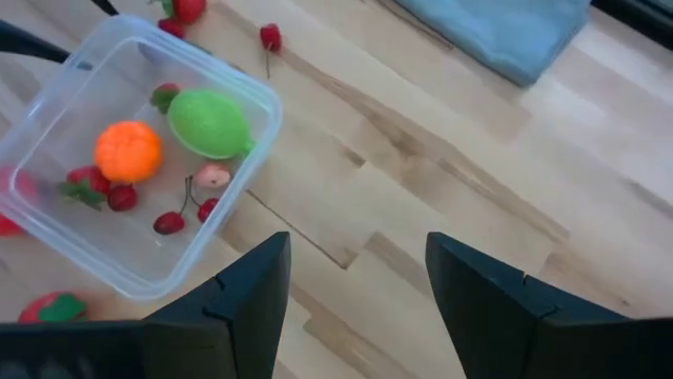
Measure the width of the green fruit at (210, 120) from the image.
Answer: 6.5cm
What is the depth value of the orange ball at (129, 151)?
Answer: 26.9cm
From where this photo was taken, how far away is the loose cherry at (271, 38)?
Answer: 32.2cm
